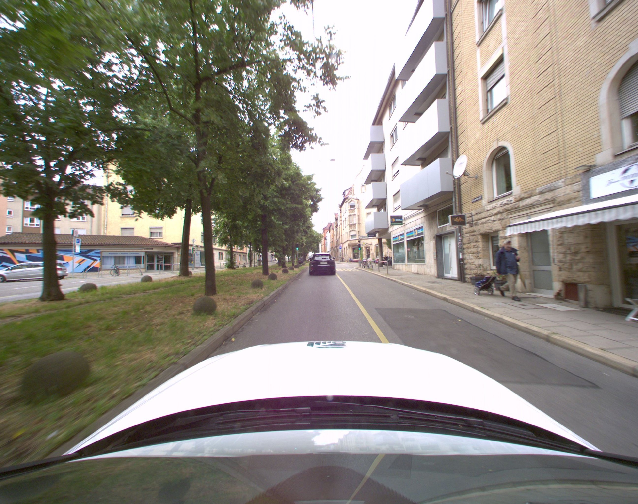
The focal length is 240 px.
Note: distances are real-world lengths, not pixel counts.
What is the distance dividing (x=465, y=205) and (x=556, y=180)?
168 inches

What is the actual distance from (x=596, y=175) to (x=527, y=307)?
3.39 m

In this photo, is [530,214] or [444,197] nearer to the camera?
[530,214]

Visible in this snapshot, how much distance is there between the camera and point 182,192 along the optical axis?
6.47m

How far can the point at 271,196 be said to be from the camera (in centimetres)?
1296

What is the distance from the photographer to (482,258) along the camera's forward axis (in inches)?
390

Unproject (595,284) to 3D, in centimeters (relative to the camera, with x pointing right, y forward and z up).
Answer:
(666, 584, -81)

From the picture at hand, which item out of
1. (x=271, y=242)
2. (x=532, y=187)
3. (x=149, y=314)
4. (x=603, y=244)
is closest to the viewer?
(x=149, y=314)

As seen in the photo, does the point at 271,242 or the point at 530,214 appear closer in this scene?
the point at 530,214

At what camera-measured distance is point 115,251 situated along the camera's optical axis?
26.4 meters

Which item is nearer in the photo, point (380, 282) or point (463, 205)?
point (463, 205)

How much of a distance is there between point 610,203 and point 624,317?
2.27 meters

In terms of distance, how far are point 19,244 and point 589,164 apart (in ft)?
127

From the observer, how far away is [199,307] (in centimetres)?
525

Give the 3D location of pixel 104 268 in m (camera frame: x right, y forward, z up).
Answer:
(-23.71, 25.87, -1.89)

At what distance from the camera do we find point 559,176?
259 inches

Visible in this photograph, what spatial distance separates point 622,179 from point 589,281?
7.84ft

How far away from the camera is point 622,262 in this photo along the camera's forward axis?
20.9 ft

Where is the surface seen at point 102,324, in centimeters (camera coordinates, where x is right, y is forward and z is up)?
(-429, 463, -141)

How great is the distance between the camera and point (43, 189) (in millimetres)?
7069

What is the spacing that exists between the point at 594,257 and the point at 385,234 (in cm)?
1851

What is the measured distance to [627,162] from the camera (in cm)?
498

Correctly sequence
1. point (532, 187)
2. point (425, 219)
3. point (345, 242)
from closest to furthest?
point (532, 187)
point (425, 219)
point (345, 242)
